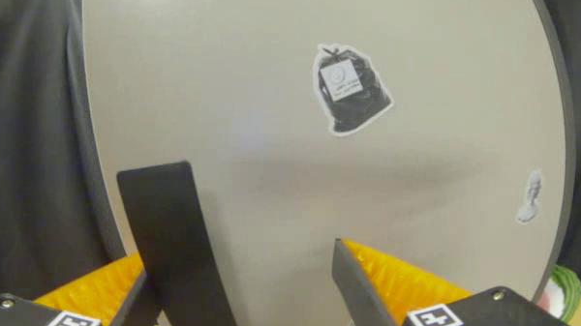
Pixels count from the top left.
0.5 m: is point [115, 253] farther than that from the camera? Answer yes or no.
yes
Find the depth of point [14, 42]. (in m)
roughly 0.536 m
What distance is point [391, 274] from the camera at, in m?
roughly 0.119 m
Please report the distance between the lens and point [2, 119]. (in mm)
roughly 514 mm
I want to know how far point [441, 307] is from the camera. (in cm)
roughly 8.4 cm
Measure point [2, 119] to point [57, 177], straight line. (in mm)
roughly 228 mm
